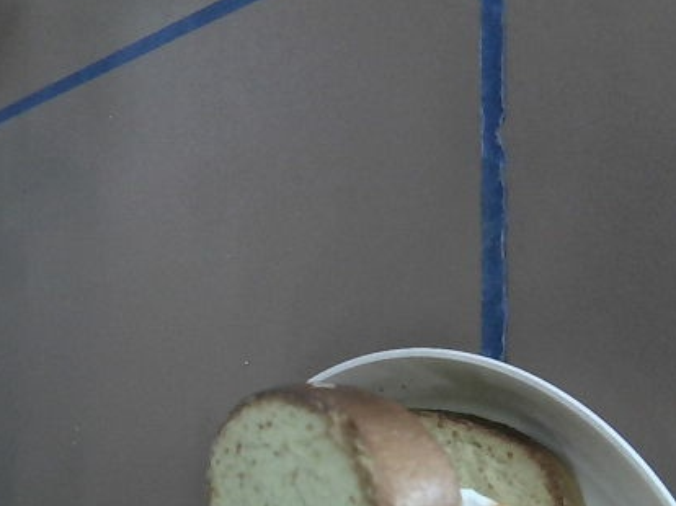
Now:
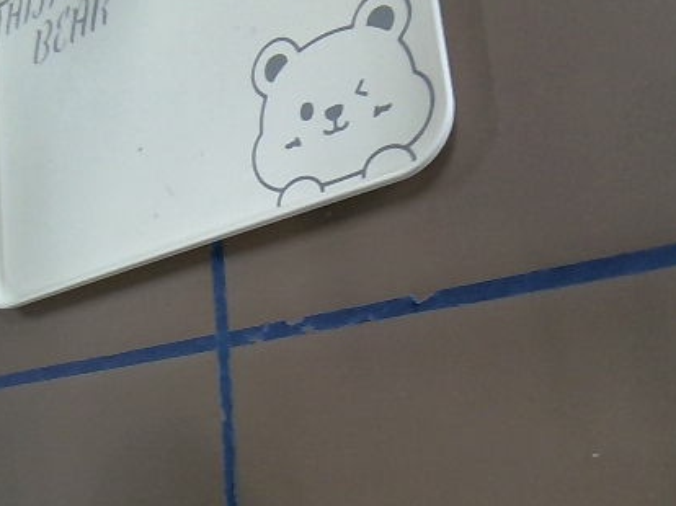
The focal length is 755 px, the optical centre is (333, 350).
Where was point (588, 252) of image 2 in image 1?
out of view
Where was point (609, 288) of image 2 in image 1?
out of view
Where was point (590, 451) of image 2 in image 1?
out of view
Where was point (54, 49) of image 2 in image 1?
out of view
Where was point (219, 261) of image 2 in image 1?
out of view
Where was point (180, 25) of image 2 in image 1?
out of view
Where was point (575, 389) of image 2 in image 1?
out of view
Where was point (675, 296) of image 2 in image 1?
out of view
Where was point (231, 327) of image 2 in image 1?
out of view
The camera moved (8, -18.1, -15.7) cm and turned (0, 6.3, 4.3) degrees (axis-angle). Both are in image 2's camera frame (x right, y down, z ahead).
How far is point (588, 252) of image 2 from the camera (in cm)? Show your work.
Match in image 1: out of view, so can't triangulate
Depth ≈ 34.6 cm
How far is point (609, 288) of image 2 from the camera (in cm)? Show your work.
Match in image 1: out of view, so can't triangulate
Depth ≈ 34.0 cm
